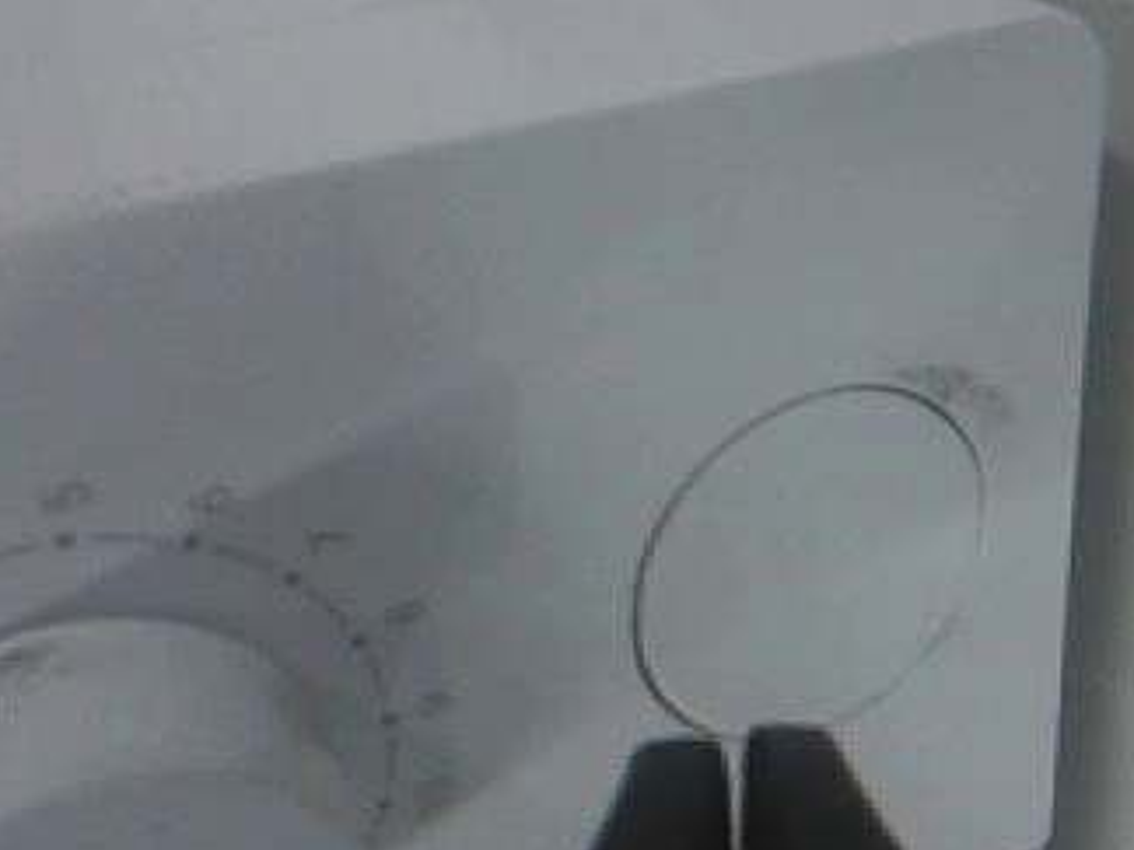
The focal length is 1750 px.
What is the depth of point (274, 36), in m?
0.140
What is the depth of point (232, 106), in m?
0.126
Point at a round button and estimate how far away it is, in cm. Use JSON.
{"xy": [813, 550], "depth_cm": 14.9}
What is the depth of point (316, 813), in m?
0.116
